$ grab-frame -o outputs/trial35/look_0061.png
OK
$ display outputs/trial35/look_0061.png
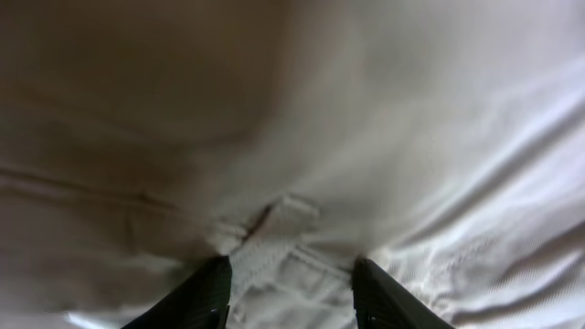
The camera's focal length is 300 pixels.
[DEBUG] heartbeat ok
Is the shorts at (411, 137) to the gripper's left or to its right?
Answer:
Right, judging by the image.
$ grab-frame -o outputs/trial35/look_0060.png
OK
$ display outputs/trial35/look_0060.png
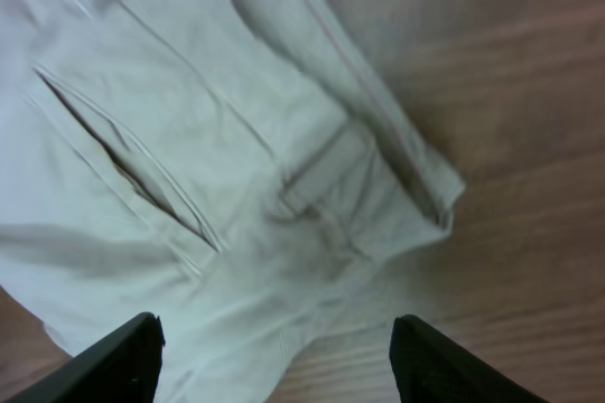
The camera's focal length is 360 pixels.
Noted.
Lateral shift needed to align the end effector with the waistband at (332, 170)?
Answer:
Around 34 millimeters right.
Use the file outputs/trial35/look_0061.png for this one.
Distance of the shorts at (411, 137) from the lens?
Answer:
91 millimeters from the camera.
